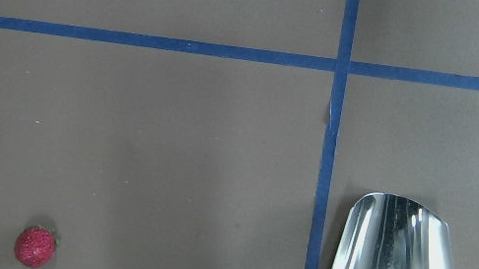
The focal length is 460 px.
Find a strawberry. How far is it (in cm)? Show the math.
Location: (34, 247)
Edges: (17, 237), (53, 255)
Span in pixels = √((53 − 17)² + (255 − 237)²) = 40 px
Physical span ≈ 3.1 cm
Depth = focal length × physical span / span in pixels = 460 × 3.1 / 40 = 35.6 cm
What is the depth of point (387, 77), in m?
0.35
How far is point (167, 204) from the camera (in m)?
0.37
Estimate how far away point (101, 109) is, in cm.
37.8
